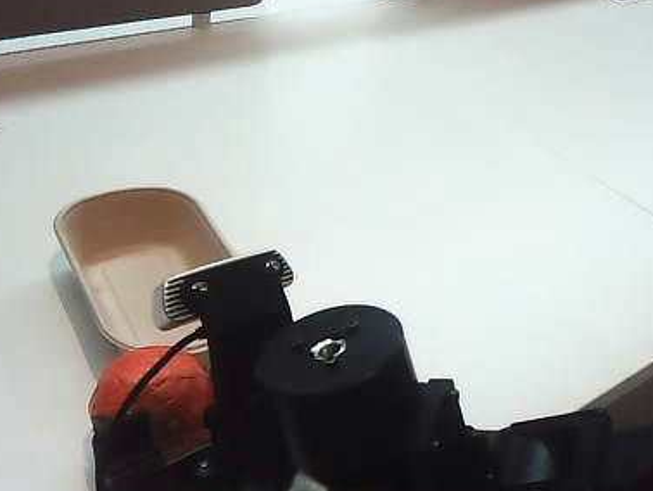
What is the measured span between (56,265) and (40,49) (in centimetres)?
39.3

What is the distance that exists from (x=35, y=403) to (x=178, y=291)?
0.197 meters

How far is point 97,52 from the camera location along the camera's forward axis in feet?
3.055

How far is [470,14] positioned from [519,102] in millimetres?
283

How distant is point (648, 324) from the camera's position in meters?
0.658

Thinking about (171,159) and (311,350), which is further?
(171,159)

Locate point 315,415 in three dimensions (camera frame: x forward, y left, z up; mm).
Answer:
(288, 4, -63)

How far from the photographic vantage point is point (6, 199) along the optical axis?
687mm

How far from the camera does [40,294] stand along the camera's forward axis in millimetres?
599

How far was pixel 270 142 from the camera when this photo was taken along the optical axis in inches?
32.27

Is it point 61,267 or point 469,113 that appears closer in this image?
point 61,267

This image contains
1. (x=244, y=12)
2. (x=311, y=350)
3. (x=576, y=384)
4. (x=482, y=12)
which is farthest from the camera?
(x=482, y=12)

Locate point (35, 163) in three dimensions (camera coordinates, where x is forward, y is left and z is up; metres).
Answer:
(0.736, 0.269, 0.076)

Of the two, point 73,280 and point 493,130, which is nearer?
point 73,280

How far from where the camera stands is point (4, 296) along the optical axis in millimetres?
593

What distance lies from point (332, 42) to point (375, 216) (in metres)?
0.391

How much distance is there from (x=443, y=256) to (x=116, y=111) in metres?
0.380

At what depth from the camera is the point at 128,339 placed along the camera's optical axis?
0.567m

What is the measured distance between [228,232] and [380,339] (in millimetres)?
400

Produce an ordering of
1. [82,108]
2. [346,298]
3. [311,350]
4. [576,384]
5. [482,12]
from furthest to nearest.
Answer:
[482,12] → [82,108] → [346,298] → [576,384] → [311,350]

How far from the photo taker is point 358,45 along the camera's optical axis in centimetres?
104.6

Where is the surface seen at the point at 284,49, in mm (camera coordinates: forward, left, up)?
(1006, 54, 250)

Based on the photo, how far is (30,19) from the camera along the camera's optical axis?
2.865ft
